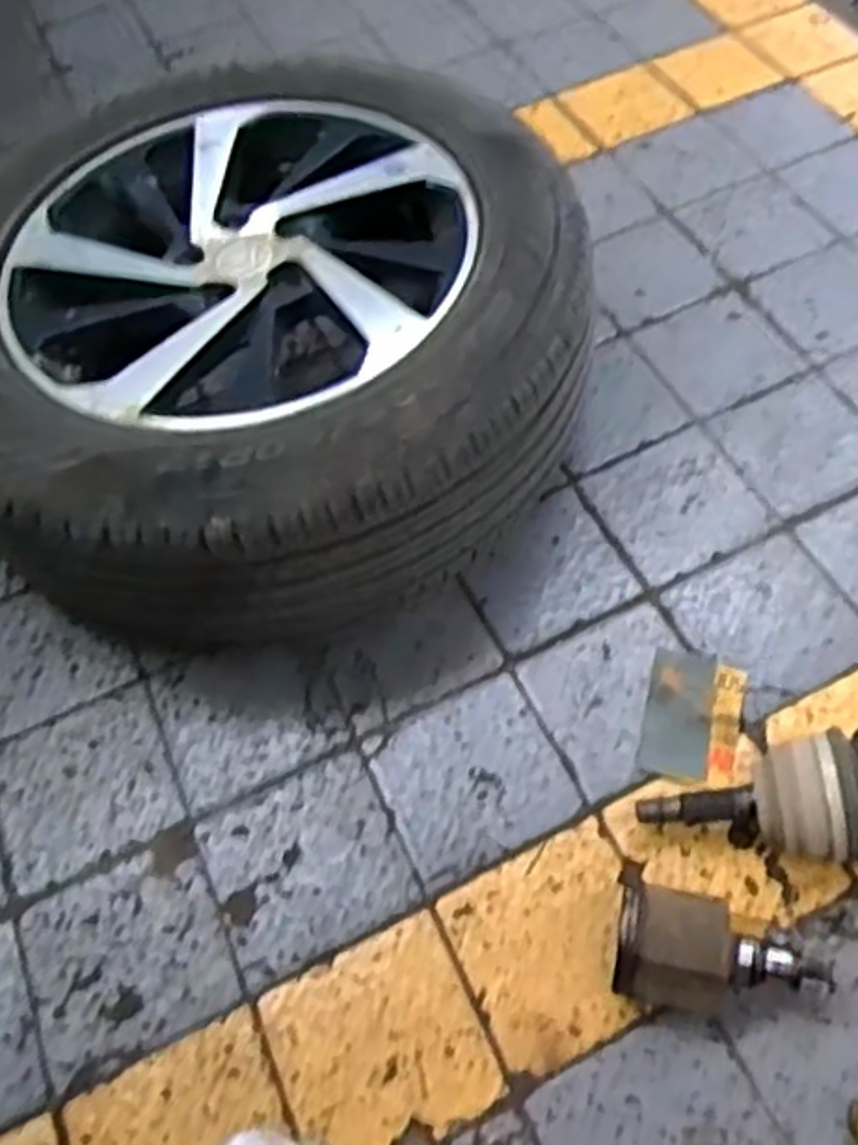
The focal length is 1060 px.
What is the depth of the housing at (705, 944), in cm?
78.6
